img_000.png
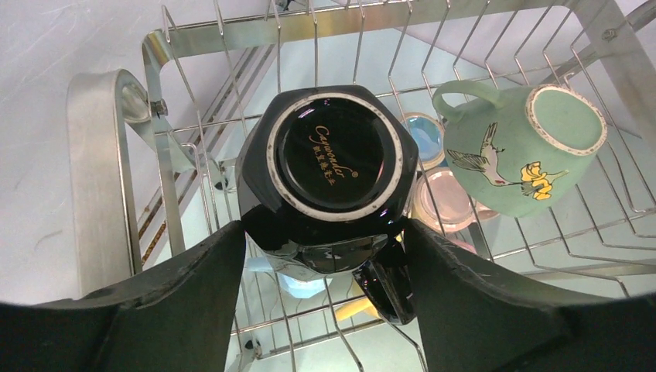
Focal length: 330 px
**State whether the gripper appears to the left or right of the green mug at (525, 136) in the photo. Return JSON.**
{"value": "left"}

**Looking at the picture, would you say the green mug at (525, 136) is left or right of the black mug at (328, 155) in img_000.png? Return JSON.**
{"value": "right"}

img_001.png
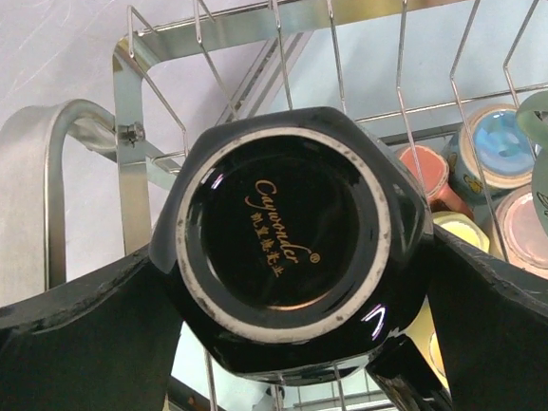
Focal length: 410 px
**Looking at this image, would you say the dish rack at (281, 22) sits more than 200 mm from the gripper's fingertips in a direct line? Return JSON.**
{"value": false}

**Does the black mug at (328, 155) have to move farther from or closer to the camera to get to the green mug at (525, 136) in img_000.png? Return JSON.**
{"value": "farther"}

